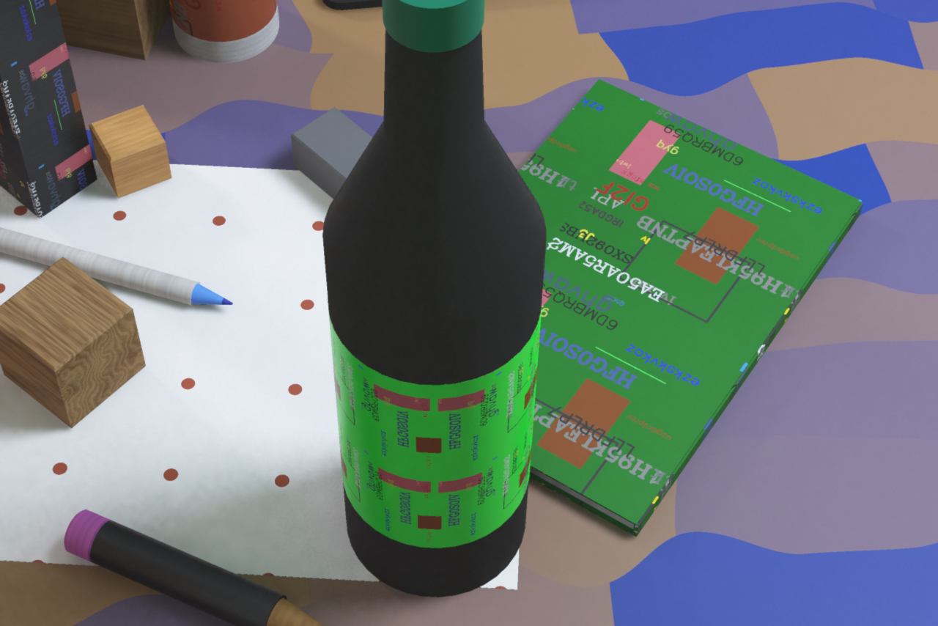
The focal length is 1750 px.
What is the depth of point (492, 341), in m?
0.589
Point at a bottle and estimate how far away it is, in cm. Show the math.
Position in the image: (434, 317)
Edge pixels: (327, 298), (541, 298)
Size in pixels = 541 - 327 = 214 px
Physical size: about 7.3 cm
Depth = focal length * physical size / size in pixels = 1750 * 7.3 / 214 = 59.7 cm
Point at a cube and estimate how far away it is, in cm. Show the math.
Position in the image: (130, 151)
Edge pixels: (117, 114), (144, 188)
Size in pixels = sqrt((144 - 117)^2 + (188 - 114)^2) = 79 px
Physical size: about 3.7 cm
Depth = focal length * physical size / size in pixels = 1750 * 3.7 / 79 = 82.0 cm
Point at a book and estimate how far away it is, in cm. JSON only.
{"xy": [658, 291], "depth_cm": 80.6}
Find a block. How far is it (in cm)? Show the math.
Position in the image: (68, 341)
Edge pixels: (23, 288), (112, 394)
Size in pixels = sqrt((112 - 23)^2 + (394 - 288)^2) = 138 px
Physical size: about 6.0 cm
Depth = focal length * physical size / size in pixels = 1750 * 6.0 / 138 = 76.1 cm
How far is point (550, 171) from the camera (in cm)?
85.0
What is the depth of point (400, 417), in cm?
61.8
